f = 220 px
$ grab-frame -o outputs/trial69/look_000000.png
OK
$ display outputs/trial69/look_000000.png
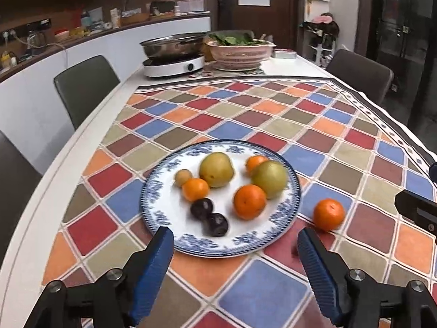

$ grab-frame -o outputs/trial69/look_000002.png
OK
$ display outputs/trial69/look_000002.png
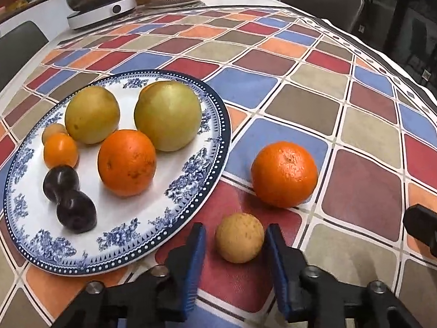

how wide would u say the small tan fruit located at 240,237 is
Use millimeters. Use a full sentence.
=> The true width of the small tan fruit located at 240,237 is 26 millimetres.
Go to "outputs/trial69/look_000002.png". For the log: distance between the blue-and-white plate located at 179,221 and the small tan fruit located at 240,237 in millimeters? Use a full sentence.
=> The 3D distance between the blue-and-white plate located at 179,221 and the small tan fruit located at 240,237 comes to 35 millimetres.
